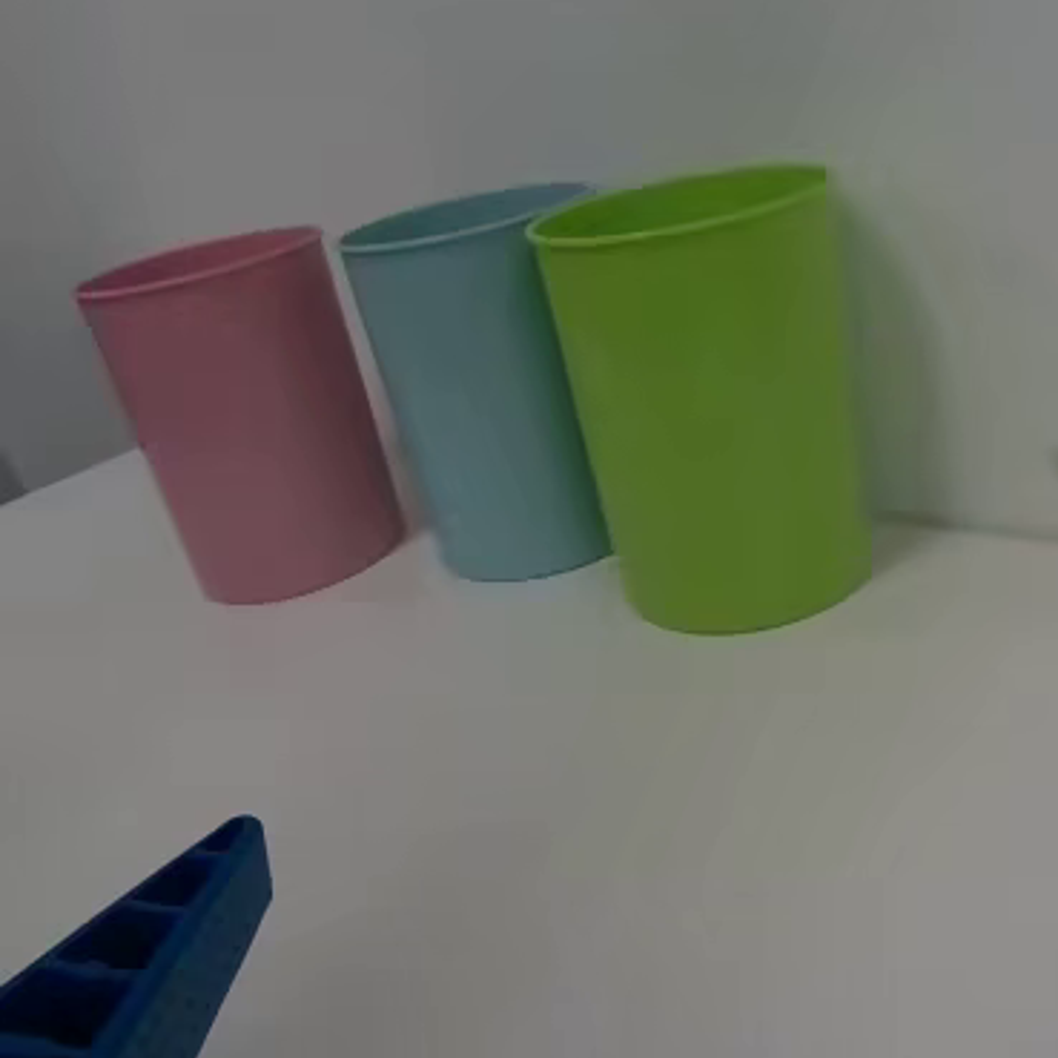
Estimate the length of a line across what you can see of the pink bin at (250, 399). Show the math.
Physical span ~ 13.8 cm
Opposite edges: (145, 451), (360, 380)
Span in pixels = sqrt((360 - 145)**2 + (451 - 380)**2) = 226 px
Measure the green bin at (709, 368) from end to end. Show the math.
Physical span ~ 24.6 cm
Opposite edges: (673, 182), (770, 622)
Span in pixels = sqrt((770 - 673)**2 + (622 - 182)**2) = 451 px
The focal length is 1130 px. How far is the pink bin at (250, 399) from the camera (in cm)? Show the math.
Distance from the camera = focal length * physical span / span in pixels = 1130 * 13.8 / 226 = 69.0 cm
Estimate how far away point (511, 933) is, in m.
0.429
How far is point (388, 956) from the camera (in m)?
0.428
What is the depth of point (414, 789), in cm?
52.1
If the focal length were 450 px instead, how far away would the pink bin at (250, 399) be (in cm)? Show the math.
Distance from the camera = focal length * physical span / span in pixels = 450 * 13.8 / 226 = 27.5 cm
